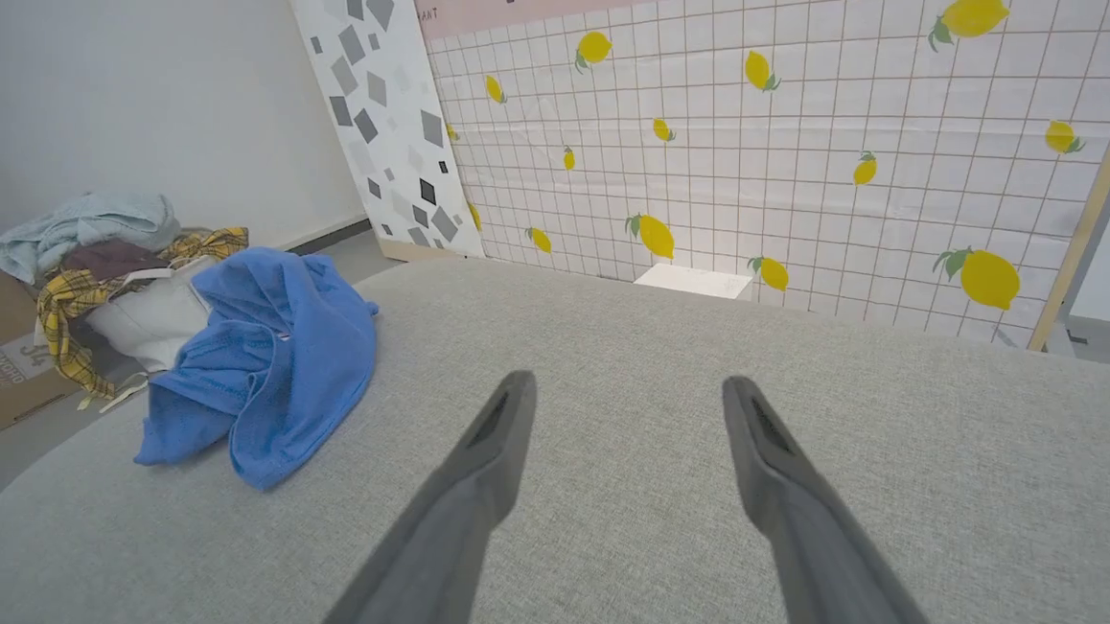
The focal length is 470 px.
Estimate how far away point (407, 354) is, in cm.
40.1
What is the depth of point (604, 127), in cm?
95.2
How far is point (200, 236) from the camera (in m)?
1.261
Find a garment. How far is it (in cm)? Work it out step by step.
Location: (264, 384)
Endpoints: (239, 475), (288, 253)
Apparent size = √((288 − 239)² + (475 − 253)²) = 227 px
True size ≈ 15.8 cm
Distance from the camera = focal length × true size / apparent size = 470 × 15.8 / 227 = 32.7 cm
